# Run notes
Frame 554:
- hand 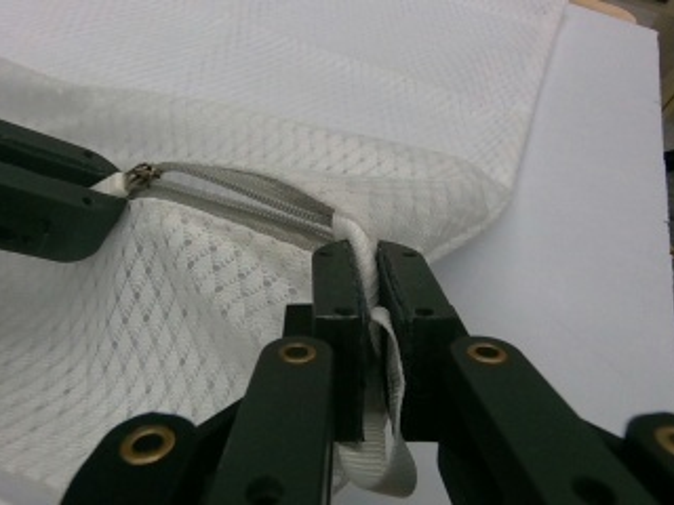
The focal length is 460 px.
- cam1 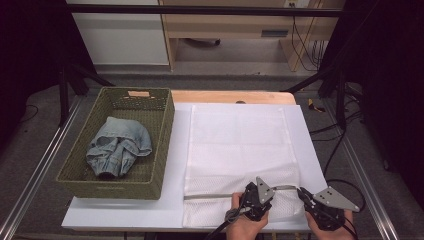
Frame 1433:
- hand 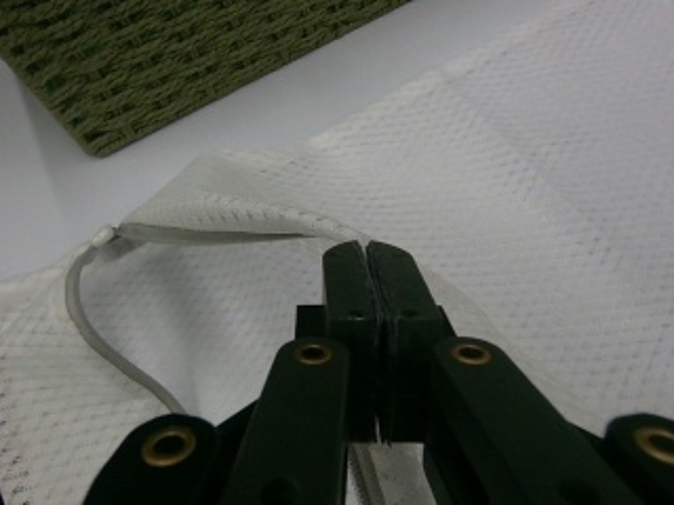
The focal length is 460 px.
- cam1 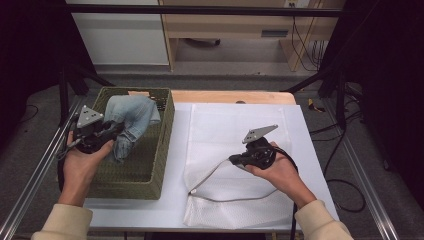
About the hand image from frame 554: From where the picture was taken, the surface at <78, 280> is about 148 millimetres away.
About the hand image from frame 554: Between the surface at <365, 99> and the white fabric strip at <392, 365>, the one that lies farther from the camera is the surface at <365, 99>.
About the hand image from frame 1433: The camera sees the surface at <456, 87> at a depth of 280 millimetres.
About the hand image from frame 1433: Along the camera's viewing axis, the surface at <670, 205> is 227 millimetres out.
